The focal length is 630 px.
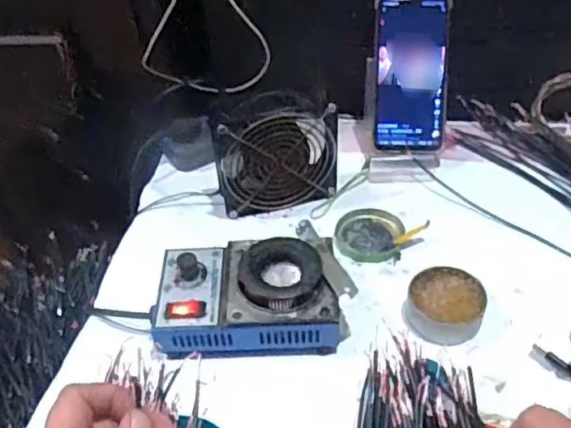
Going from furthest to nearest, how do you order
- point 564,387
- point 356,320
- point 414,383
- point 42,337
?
1. point 42,337
2. point 356,320
3. point 564,387
4. point 414,383

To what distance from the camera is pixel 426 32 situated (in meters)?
0.65

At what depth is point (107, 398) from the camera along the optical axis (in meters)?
0.32

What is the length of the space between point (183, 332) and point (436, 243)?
0.839 feet

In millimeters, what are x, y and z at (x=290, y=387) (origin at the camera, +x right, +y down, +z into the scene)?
(4, 139, 502)

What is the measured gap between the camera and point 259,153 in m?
0.60

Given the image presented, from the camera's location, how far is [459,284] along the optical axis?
53.3 centimetres

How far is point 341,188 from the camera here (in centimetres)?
65.9

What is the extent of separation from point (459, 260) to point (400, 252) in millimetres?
54

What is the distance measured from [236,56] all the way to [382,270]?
0.29 metres

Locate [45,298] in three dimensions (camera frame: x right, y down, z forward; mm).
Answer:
(-324, 114, 839)

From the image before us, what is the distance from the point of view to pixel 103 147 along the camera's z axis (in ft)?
2.52

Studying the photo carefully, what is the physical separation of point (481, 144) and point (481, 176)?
0.184 feet

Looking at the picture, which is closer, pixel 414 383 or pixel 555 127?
pixel 414 383

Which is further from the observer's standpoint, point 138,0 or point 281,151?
point 138,0

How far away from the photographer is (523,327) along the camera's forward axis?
1.726ft

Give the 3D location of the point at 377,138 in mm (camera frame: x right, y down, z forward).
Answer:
(100, -82, 678)

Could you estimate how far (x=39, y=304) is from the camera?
83.1cm

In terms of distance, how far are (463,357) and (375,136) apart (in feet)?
0.97

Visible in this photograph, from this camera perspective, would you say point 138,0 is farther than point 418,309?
Yes

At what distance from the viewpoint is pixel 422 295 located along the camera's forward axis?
533 mm

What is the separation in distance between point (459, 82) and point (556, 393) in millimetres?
394

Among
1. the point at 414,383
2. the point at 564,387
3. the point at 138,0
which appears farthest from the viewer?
the point at 138,0
